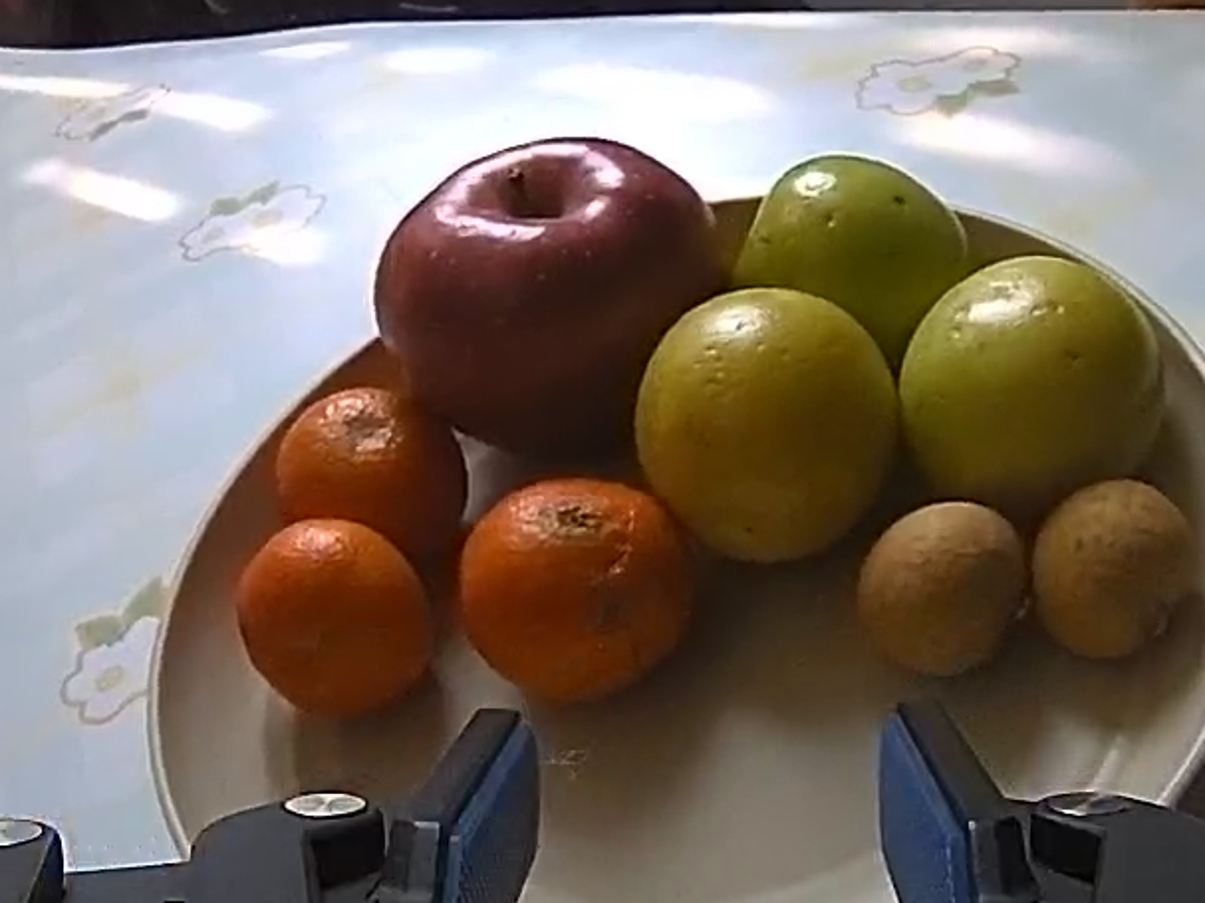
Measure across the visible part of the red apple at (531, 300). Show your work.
Physical span ~ 6.4 cm
Edge pixels: (458, 429), (621, 143)
Span in the image = sqrt((621 - 458)**2 + (429 - 143)**2) = 329 px
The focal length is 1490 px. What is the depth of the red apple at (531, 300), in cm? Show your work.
Distance from the camera = focal length * physical span / span in the image = 1490 * 6.4 / 329 = 29.0 cm
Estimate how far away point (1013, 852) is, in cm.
10.2
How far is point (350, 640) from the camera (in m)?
0.252
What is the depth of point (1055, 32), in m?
0.408
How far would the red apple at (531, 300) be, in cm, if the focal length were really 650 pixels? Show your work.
Distance from the camera = focal length * physical span / span in the image = 650 * 6.4 / 329 = 12.6 cm
